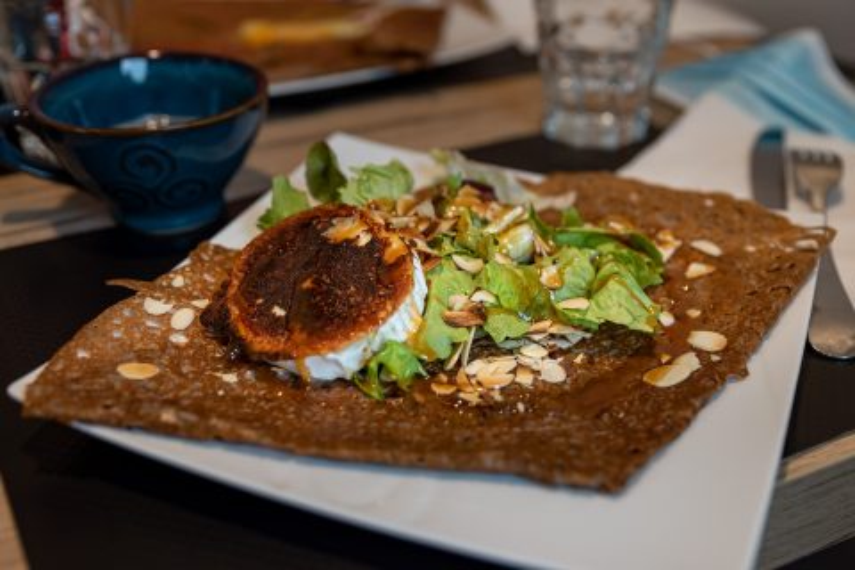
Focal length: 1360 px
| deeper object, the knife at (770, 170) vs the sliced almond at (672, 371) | the knife |
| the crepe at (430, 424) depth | 17 inches |
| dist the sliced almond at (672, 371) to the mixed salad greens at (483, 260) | 3 inches |
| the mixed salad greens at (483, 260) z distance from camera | 19 inches |
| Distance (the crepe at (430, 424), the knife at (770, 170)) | 12 inches |
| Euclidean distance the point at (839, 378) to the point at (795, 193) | 7 inches |
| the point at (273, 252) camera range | 19 inches |
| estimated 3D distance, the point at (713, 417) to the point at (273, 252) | 6 inches |
